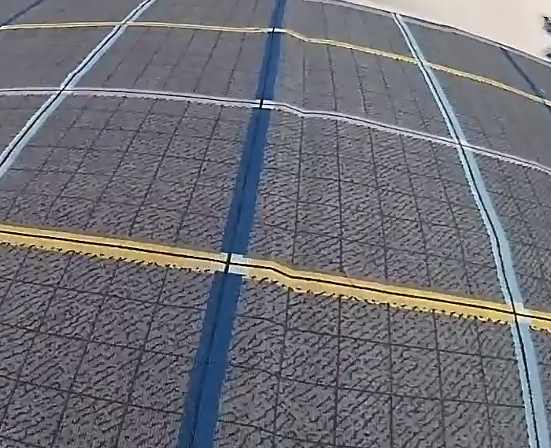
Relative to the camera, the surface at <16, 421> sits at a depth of 103 mm.
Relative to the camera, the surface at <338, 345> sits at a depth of 136 mm.
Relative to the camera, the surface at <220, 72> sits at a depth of 258 mm.
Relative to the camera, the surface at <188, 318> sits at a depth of 135 mm.
